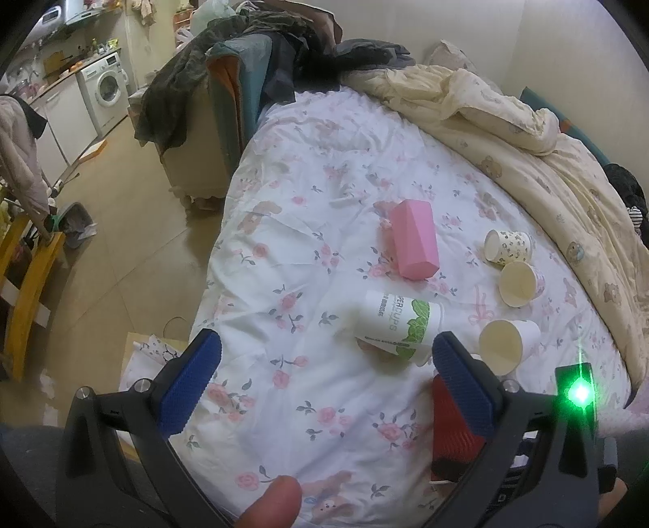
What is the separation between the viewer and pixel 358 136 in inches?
19.77

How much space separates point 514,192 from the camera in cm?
43.8

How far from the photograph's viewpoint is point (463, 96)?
0.444 meters

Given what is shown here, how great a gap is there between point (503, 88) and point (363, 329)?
1859 mm

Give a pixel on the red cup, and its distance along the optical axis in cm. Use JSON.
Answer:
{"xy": [450, 431], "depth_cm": 17.8}

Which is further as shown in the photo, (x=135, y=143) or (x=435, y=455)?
(x=135, y=143)

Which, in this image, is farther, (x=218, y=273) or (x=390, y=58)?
(x=390, y=58)

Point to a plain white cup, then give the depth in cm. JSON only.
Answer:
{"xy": [507, 345], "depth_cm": 22.4}

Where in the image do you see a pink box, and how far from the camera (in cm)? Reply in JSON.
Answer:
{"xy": [416, 240], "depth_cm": 29.4}

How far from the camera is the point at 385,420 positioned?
0.213m

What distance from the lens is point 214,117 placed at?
0.418 m

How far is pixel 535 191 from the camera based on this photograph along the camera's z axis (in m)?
0.397

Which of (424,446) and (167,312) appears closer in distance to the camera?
(424,446)

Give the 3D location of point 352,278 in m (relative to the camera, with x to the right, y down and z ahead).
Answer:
(0.033, 0.022, 0.309)

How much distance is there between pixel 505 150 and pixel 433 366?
1.759 feet

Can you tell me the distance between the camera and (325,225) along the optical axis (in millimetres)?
330

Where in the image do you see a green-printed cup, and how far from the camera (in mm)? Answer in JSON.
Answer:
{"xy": [398, 325], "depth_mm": 222}

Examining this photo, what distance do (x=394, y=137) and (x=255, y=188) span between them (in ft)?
1.166

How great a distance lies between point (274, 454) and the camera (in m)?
0.170

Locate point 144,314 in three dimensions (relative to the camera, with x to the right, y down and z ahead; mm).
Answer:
(-641, 189, 697)

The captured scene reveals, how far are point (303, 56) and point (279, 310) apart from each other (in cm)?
86.0

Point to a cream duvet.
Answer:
(527, 142)

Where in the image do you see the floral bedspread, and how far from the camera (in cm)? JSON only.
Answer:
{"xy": [325, 203], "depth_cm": 35.2}
